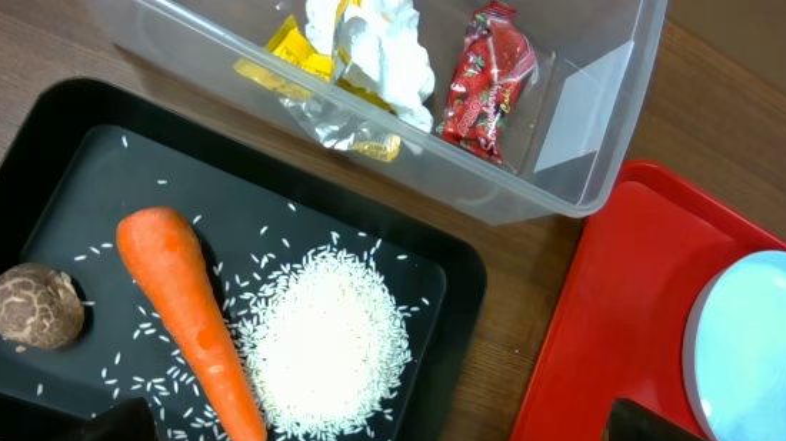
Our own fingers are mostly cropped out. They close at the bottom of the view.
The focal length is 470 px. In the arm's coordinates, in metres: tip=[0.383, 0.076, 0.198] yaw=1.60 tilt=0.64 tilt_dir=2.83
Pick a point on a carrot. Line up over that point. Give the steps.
Carrot: pixel (156, 236)
Going straight down, the gripper lands at: (301, 355)
Error right in the picture ≈ -0.081 m
Error up in the picture ≈ 0.065 m
Picture right, in the arm's axes = (cos(yaw), sin(yaw)) = (cos(1.60), sin(1.60)) = (-0.029, 1.000)
Picture up, in the arm's axes = (-sin(yaw), cos(yaw)) = (-1.000, -0.029)
Move = error right × picture right + error up × picture up = -0.081 × (-0.029, 1.000) + 0.065 × (-1.000, -0.029) = (-0.063, -0.083) m
New position = tip + move = (0.383, 0.076) + (-0.063, -0.083) = (0.320, -0.007) m
Distance to move = √((-0.063)² + (-0.083)²) = 0.104 m
Lined up to begin with (within 0.02 m)? 0.104 ≥ 0.02, so no
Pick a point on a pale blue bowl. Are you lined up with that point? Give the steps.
Pale blue bowl: pixel (762, 333)
Going straight down, the gripper lands at: (301, 355)
Error right in the picture ≈ 0.389 m
Error up in the picture ≈ 0.016 m
Picture right, in the arm's axes = (cos(yaw), sin(yaw)) = (cos(1.60), sin(1.60)) = (-0.029, 1.000)
Picture up, in the arm's axes = (-sin(yaw), cos(yaw)) = (-1.000, -0.029)
Move = error right × picture right + error up × picture up = 0.389 × (-0.029, 1.000) + 0.016 × (-1.000, -0.029) = (-0.027, 0.389) m
New position = tip + move = (0.383, 0.076) + (-0.027, 0.389) = (0.356, 0.465) m
Distance to move = √((-0.027)² + 0.389²) = 0.390 m
Lined up (within 0.02 m)? 0.390 ≥ 0.02, so no
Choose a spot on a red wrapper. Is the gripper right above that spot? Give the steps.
Red wrapper: pixel (495, 64)
Going straight down, the gripper lands at: (301, 355)
Error right in the picture ≈ 0.124 m
Error up in the picture ≈ 0.200 m
Picture right, in the arm's axes = (cos(yaw), sin(yaw)) = (cos(1.60), sin(1.60)) = (-0.029, 1.000)
Picture up, in the arm's axes = (-sin(yaw), cos(yaw)) = (-1.000, -0.029)
Move = error right × picture right + error up × picture up = 0.124 × (-0.029, 1.000) + 0.200 × (-1.000, -0.029) = (-0.204, 0.118) m
New position = tip + move = (0.383, 0.076) + (-0.204, 0.118) = (0.179, 0.194) m
Distance to move = √((-0.204)² + 0.118²) = 0.236 m
Lined up (within 0.02 m)? 0.236 ≥ 0.02, so no
